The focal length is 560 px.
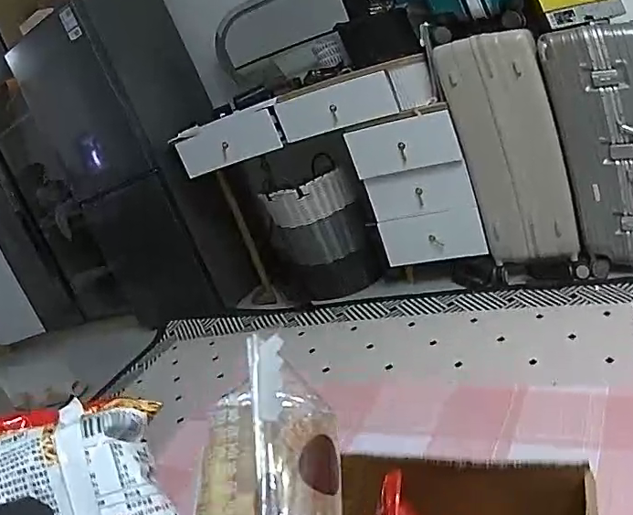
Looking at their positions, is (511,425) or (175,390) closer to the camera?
(511,425)

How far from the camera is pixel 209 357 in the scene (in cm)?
214.3

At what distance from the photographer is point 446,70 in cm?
172.3

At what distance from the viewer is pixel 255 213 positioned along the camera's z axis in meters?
2.39

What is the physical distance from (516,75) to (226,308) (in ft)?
5.15

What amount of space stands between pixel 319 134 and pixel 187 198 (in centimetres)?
68.7

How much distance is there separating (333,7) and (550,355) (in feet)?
5.15

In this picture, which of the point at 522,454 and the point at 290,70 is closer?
the point at 522,454

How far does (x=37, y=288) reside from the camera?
3.06m

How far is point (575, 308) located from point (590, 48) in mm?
817

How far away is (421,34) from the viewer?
176.5 centimetres

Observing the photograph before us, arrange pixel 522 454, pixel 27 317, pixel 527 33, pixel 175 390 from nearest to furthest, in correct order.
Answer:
pixel 522 454 → pixel 527 33 → pixel 175 390 → pixel 27 317

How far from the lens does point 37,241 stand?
2.89 m

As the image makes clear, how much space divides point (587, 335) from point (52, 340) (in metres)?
2.95

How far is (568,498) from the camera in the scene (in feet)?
0.91

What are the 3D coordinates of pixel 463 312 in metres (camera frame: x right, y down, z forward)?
(0.497, 0.166, 1.856)

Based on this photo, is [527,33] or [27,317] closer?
[527,33]

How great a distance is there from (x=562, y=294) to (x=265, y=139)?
3.846ft

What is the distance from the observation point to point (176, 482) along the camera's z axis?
0.54 metres

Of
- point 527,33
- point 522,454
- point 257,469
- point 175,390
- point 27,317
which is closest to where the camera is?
point 257,469

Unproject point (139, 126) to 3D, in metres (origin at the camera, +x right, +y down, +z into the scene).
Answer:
(-0.701, -0.571, 2.222)

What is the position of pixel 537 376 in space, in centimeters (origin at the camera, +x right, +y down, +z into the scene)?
(59.9, 28.4, 140.8)

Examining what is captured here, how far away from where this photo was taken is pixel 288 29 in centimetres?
229.6
